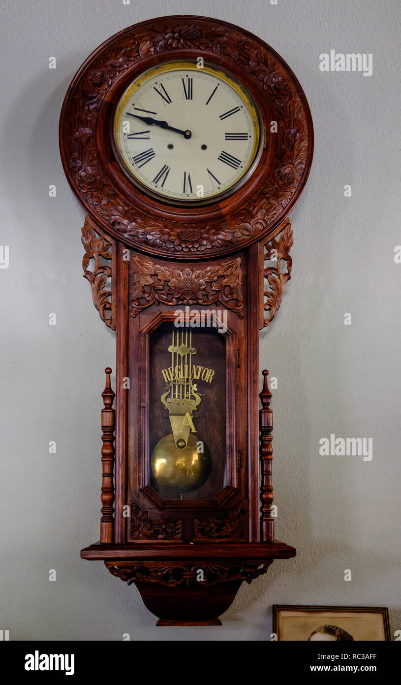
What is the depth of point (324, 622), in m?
1.503
